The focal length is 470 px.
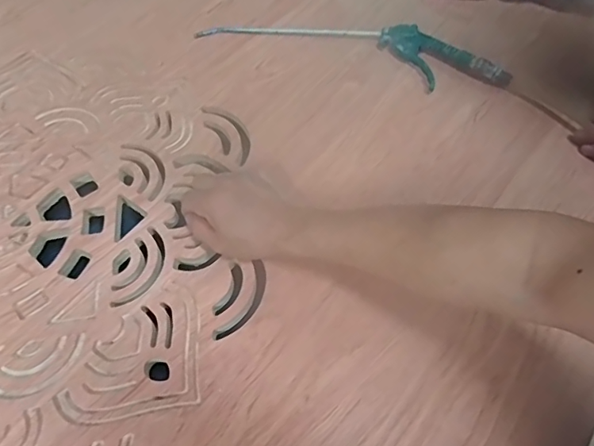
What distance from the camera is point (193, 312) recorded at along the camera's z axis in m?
0.477

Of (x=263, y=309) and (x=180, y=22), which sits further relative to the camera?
(x=180, y=22)

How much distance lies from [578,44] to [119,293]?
0.709 m

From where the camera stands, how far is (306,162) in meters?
0.576

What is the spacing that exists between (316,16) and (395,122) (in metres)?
0.245

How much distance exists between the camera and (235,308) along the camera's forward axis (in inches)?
18.93

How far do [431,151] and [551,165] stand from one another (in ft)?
0.482

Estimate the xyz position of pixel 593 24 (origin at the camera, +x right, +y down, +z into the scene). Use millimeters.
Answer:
(440, -295, 688)

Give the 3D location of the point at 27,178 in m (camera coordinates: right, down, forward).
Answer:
(-0.314, -0.052, 0.564)

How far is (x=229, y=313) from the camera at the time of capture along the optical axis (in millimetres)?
478

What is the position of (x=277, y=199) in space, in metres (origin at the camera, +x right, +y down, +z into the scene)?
(-0.020, -0.024, 0.482)

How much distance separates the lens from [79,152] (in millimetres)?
582

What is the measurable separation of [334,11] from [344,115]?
216 millimetres

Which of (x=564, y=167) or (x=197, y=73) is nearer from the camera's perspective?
(x=564, y=167)

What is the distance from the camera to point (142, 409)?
429mm

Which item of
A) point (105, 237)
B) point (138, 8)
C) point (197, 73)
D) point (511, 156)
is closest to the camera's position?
point (105, 237)

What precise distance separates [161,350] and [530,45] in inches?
25.44

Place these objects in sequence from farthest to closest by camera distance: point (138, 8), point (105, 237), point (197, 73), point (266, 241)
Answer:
point (138, 8)
point (197, 73)
point (105, 237)
point (266, 241)

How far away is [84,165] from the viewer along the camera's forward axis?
22.52 inches

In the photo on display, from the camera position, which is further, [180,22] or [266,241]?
[180,22]

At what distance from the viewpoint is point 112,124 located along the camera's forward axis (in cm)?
60.5

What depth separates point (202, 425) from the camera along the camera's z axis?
420 millimetres

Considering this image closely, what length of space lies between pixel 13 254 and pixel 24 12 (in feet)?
1.375
